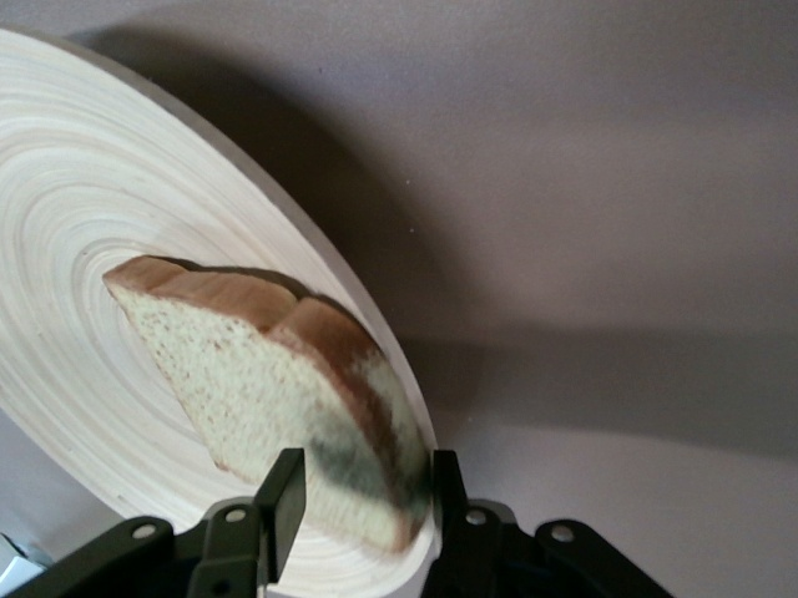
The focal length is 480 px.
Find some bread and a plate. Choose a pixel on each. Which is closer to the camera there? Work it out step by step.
Bread: at (272, 370), depth ≈ 14.8 cm
Plate: at (115, 175), depth ≈ 17.2 cm
Compare the depths: 14.8 < 17.2
Closer: bread
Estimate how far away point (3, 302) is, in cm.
25.4
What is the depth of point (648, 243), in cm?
13.6
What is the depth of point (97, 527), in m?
0.512
